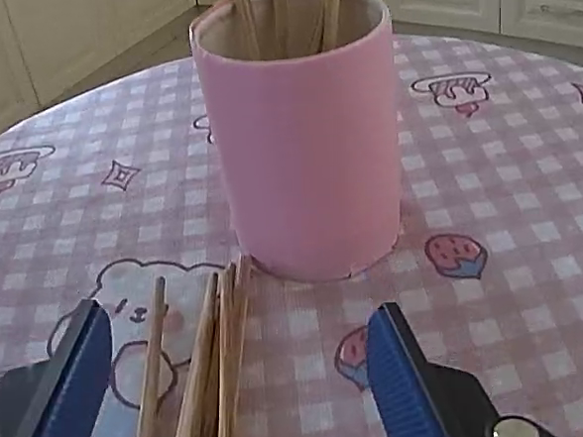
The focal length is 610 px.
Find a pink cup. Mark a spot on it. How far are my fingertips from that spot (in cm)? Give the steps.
Where the fingertips would meet: pixel (240, 330), depth ≈ 12.9 cm
Pink cup: pixel (300, 131), depth ≈ 22.4 cm
Forward = object depth - fingertip depth = 22.4 - 12.9 = 9.5 cm
Right of the fingertips ≈ 2.3 cm
Down from the fingertips ≈ -4.7 cm
Distance = sqrt(forward^2 + right^2 + down^2) = sqrt(9.5^2 + 2.3^2 + (-4.7)^2) = 10.8 cm
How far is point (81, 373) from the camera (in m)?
0.098
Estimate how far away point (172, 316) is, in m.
0.266
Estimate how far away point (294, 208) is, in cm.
24.8
